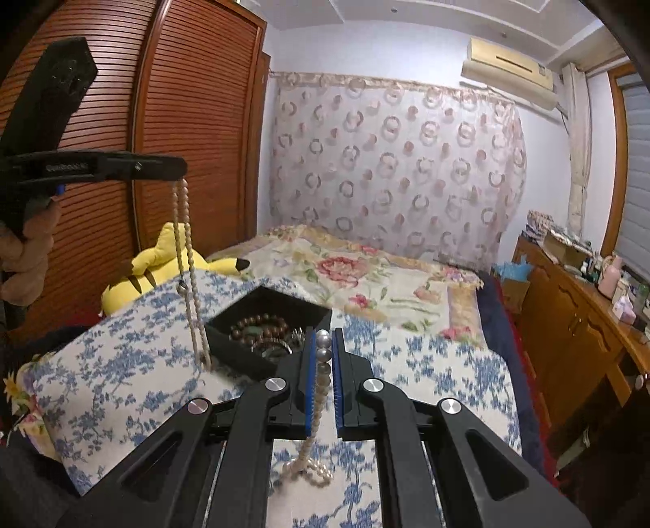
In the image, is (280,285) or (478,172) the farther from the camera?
(478,172)

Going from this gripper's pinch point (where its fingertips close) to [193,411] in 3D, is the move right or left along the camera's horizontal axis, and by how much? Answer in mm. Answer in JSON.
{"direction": "left", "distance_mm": 42}

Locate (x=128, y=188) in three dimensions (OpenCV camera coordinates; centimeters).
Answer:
(-75.6, -33.2, 70.8)

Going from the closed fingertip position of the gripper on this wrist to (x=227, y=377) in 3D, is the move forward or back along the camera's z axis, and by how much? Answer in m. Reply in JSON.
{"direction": "forward", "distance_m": 0.161}

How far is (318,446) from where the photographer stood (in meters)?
0.220

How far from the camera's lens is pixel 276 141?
7.009 feet

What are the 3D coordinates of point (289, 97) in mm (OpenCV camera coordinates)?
(-328, -1668, 1922)

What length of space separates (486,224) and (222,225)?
2.001 meters

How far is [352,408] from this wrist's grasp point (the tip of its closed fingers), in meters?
0.058

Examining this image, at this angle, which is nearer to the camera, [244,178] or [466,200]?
[244,178]

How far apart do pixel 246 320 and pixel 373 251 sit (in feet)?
4.043

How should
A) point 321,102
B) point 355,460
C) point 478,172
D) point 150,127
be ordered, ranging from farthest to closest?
point 321,102 > point 478,172 > point 150,127 > point 355,460

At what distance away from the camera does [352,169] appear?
203.7cm

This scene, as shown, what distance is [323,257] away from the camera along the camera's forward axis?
4.537 ft

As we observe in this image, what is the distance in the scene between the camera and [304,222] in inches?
93.71

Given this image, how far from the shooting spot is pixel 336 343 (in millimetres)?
108

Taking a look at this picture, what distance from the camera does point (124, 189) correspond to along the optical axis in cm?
68.9

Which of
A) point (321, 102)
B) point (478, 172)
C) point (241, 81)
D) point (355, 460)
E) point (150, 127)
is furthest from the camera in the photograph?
point (321, 102)

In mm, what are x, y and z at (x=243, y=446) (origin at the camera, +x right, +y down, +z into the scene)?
(-21, 45, 52)

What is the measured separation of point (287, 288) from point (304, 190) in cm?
156.0

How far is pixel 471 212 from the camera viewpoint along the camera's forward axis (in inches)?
70.62

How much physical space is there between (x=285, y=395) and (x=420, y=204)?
2.149 meters

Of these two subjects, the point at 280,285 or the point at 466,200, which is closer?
the point at 280,285

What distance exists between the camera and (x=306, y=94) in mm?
1863

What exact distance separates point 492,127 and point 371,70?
1.134 m

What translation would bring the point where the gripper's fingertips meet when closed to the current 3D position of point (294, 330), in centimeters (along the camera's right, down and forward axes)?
(-4.7, 5.1, 25.2)

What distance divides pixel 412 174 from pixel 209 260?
1694 millimetres
